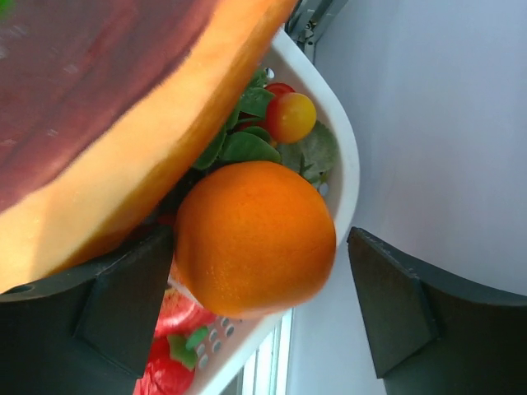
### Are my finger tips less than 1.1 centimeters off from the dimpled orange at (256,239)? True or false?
false

